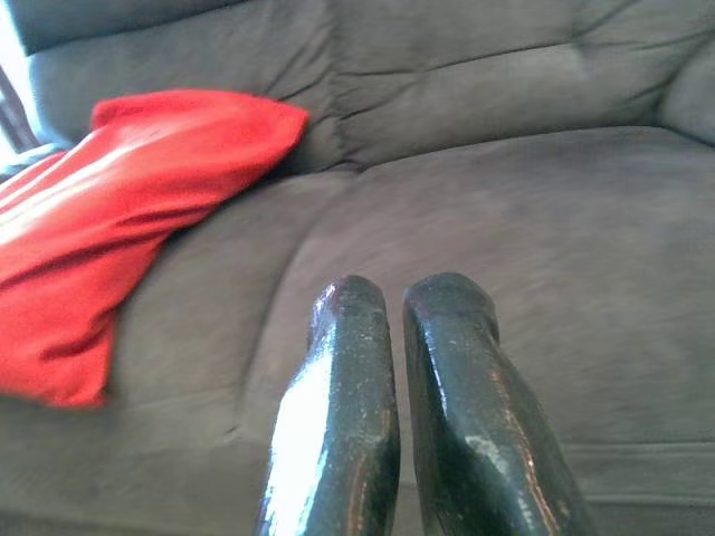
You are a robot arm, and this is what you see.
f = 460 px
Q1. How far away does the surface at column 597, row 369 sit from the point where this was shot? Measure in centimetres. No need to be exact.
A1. The depth is 29 centimetres.

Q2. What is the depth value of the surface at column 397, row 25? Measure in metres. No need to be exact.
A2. The depth is 0.70 metres.

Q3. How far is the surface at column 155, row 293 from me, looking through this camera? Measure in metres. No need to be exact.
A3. Its depth is about 0.46 metres.

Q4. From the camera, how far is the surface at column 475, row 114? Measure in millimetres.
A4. Close to 679 millimetres.

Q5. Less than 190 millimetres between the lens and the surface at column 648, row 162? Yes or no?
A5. No

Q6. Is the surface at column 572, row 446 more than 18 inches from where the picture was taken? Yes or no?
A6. No

